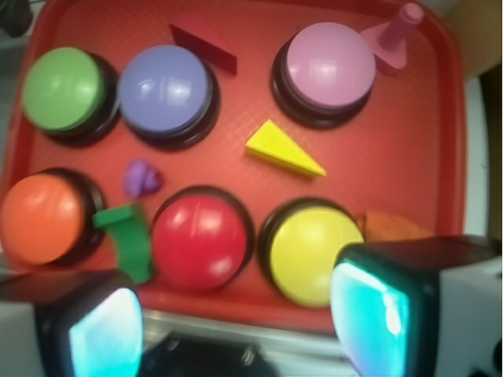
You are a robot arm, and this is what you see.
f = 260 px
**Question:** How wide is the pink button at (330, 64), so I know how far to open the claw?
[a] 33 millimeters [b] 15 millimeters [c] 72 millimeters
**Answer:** [c] 72 millimeters

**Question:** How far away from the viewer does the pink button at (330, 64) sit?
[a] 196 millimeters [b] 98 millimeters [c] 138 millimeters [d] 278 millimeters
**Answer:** [a] 196 millimeters

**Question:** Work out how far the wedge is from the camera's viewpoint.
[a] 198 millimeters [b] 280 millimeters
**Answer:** [a] 198 millimeters

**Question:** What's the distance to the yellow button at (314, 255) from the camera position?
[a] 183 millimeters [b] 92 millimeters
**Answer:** [a] 183 millimeters

